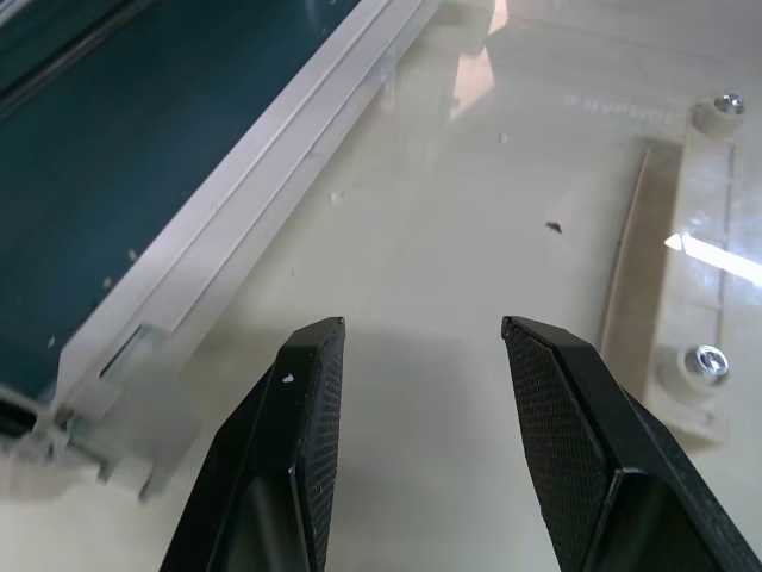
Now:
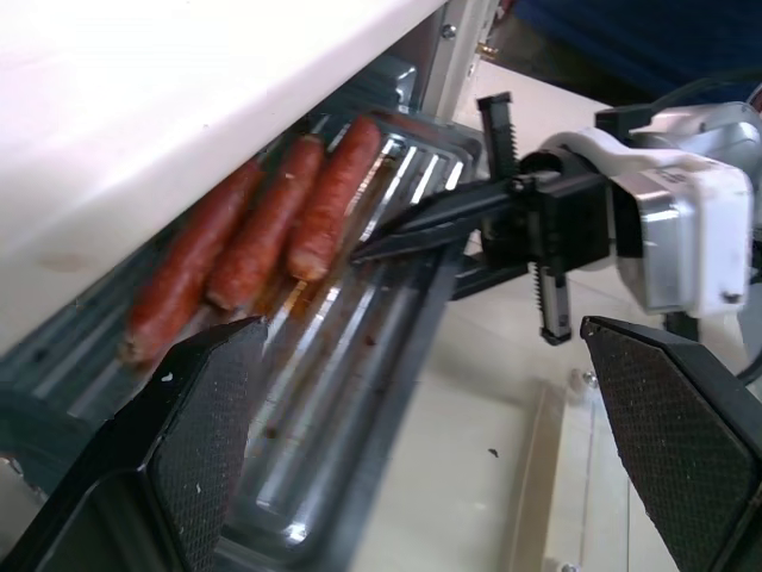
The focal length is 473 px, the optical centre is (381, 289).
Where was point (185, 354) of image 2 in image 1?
on the gripper
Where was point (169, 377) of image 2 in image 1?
on the gripper
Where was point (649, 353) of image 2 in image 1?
on the gripper
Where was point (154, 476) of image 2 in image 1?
on the gripper
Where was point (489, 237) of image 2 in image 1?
out of view
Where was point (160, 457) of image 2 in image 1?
on the gripper
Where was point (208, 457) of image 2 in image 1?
on the gripper
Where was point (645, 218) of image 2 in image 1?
out of view
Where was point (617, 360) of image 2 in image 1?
on the gripper
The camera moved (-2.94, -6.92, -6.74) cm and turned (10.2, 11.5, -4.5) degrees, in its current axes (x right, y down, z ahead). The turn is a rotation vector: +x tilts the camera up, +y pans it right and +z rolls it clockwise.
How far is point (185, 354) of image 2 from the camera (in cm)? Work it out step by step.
Match in image 1: it moves with the camera, so can't triangulate
Depth by eye ≈ 7.7 cm
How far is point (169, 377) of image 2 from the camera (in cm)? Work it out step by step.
Match in image 1: it moves with the camera, so can't triangulate
Depth by eye ≈ 7.1 cm
